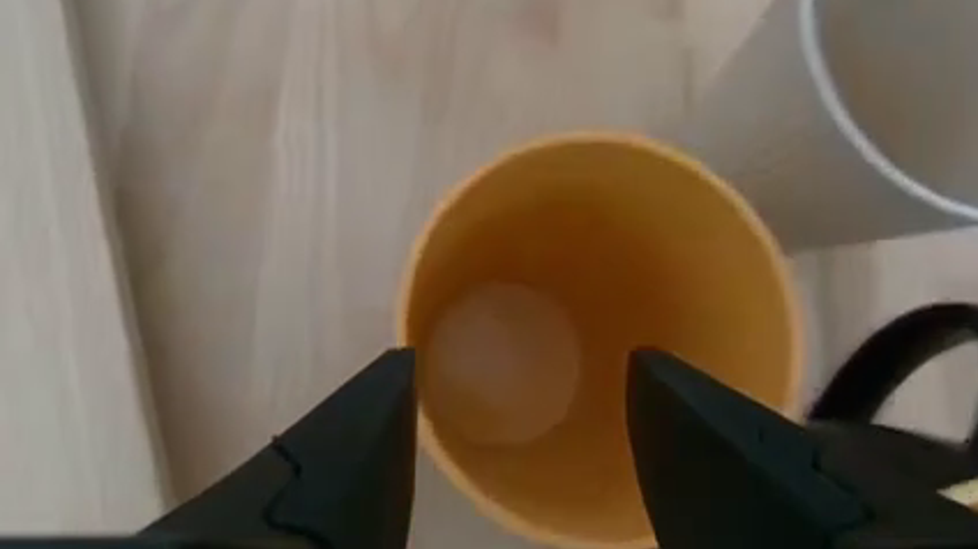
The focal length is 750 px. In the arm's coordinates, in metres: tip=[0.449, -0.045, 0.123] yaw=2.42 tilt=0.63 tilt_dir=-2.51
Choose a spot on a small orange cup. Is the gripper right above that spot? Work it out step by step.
Small orange cup: at (552, 303)
Where the gripper would land: (427, 423)
Offset right in the image ≈ 0.039 m
Offset up in the image ≈ 0.037 m
Image right, in the arm's axes = (cos(yaw), sin(yaw)) = (cos(2.42), sin(2.42)) = (-0.751, 0.661)
Image up, in the arm's axes = (-sin(yaw), cos(yaw)) = (-0.661, -0.751)
Move = offset right × image right + offset up × image up = 0.039 × (-0.751, 0.661) + 0.037 × (-0.661, -0.751) = (-0.054, -0.002) m
New position = tip + move = (0.449, -0.045) + (-0.054, -0.002) = (0.395, -0.047) m
Length of the move = √((-0.054)² + (-0.002)²) = 0.054 m
Lined up (within 0.02 m)? 0.054 ≥ 0.02, so no
